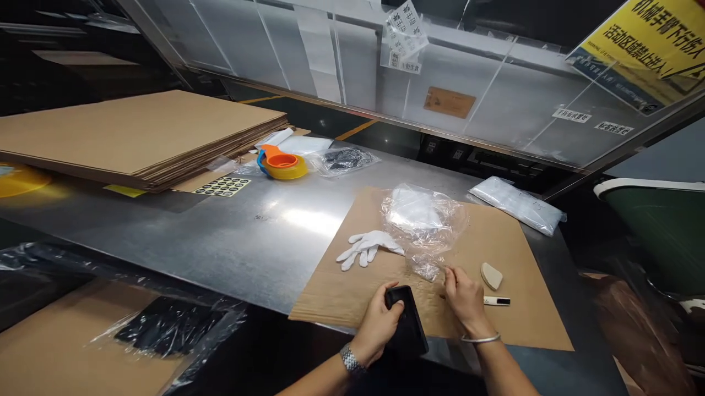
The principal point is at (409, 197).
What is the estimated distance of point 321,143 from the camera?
69.1 cm

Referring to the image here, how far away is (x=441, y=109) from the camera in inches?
22.07

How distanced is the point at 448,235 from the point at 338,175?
1.443ft

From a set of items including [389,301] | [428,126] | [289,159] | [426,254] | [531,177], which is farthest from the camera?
[531,177]

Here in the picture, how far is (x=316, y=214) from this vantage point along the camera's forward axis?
47.5cm

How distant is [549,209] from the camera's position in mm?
619

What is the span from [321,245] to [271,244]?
0.356 feet

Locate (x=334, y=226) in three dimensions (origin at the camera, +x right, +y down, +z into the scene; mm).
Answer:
(-195, 100, 455)

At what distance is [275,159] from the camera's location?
0.538 m

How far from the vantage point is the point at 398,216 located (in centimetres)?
48.1

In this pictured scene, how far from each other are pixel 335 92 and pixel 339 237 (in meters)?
0.619

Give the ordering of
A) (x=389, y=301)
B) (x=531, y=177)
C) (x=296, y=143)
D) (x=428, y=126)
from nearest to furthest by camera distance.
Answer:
(x=389, y=301)
(x=428, y=126)
(x=296, y=143)
(x=531, y=177)

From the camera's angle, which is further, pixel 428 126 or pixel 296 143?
pixel 296 143

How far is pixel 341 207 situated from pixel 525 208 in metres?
0.608

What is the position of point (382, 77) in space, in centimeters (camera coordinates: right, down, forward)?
(-8.0, -47.1, 51.6)

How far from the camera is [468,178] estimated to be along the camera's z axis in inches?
27.98

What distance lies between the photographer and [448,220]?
0.521 metres

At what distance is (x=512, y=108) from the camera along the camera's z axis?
49.2cm

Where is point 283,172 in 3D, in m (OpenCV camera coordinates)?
(-0.395, -0.105, 0.547)

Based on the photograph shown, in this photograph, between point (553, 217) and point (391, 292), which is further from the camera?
point (553, 217)

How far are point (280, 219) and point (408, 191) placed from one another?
0.347 m

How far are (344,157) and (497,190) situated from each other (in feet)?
1.903

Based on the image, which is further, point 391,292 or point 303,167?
point 303,167
